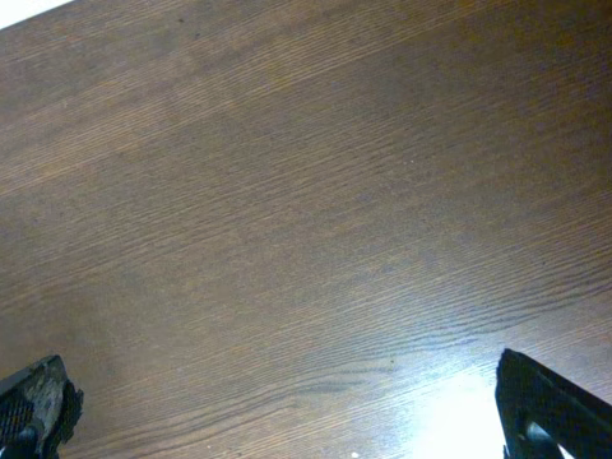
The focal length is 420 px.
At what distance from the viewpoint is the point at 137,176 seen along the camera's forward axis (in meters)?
0.368

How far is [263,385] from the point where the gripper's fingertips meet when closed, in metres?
0.298

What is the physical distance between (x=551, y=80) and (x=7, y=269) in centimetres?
53.0

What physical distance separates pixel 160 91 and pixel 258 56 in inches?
3.80

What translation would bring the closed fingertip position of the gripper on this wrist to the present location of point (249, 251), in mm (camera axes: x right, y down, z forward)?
(-43, -14, 278)

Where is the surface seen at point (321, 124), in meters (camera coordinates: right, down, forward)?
(0.014, -0.096, 0.380)

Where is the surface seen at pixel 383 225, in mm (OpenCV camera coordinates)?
(68, -4, 381)

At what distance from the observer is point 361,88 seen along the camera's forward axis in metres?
0.383

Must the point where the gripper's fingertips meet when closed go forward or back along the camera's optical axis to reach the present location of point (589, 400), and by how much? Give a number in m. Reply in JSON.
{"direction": "back", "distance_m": 0.020}

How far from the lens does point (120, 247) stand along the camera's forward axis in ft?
1.198

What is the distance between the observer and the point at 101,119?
36.8 centimetres

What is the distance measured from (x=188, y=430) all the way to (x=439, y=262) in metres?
0.273

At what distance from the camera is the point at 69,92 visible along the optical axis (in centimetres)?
36.7

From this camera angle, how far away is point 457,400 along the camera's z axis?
383mm

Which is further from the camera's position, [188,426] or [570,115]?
[570,115]

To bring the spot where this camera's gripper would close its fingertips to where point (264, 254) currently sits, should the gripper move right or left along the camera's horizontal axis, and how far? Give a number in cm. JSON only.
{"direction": "left", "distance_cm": 2.9}

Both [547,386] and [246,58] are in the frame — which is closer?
[547,386]

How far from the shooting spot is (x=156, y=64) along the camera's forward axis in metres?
0.373

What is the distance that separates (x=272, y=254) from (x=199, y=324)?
9.2 cm

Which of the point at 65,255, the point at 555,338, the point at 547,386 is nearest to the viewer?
the point at 547,386

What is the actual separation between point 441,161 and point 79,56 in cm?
35.0

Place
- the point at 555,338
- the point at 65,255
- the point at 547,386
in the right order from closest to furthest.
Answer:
the point at 547,386 → the point at 65,255 → the point at 555,338

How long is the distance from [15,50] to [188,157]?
197 mm

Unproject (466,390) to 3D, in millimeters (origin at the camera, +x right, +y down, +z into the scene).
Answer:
(142, 144, 384)

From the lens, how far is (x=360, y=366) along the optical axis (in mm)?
377

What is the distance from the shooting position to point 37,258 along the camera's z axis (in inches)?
14.18
